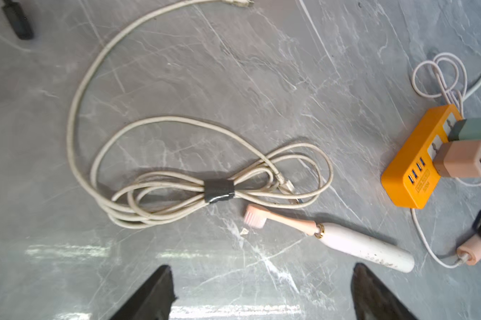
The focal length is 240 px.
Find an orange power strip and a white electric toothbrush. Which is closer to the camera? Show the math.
Orange power strip: at (411, 176), depth ≈ 29.0 cm
White electric toothbrush: at (341, 239), depth ≈ 24.9 cm
Depths: 24.9 < 29.0
Closer: white electric toothbrush
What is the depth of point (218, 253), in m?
0.217
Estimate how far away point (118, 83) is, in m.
0.199
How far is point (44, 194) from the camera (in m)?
0.172
